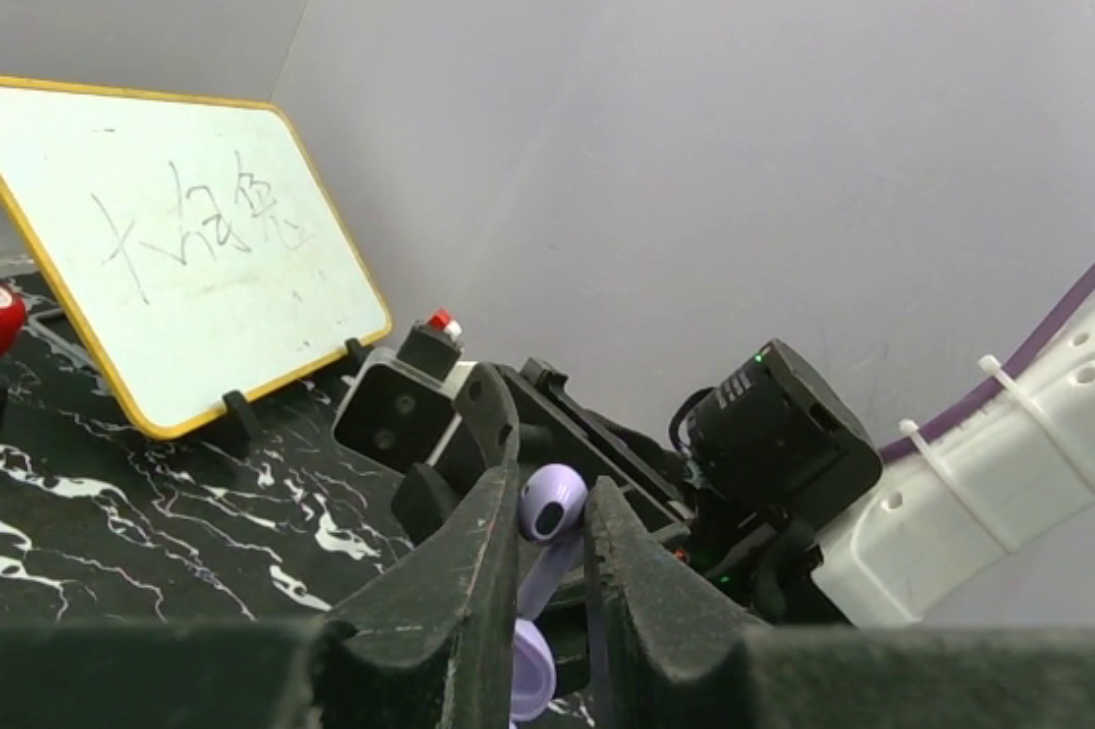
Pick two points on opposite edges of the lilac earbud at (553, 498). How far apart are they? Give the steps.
Actual size ≈ 1.3 cm
Endpoints: (553, 464), (553, 537)
Size in pixels = 537 - 464 = 73 px
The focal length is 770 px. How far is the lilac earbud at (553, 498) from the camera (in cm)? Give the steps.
Distance = focal length * actual size / size in pixels = 770 * 1.3 / 73 = 13.7 cm
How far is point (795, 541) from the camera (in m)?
0.322
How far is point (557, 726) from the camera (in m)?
0.426
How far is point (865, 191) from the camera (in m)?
0.586
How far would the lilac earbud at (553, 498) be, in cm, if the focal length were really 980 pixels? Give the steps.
Distance = focal length * actual size / size in pixels = 980 * 1.3 / 73 = 17.5 cm
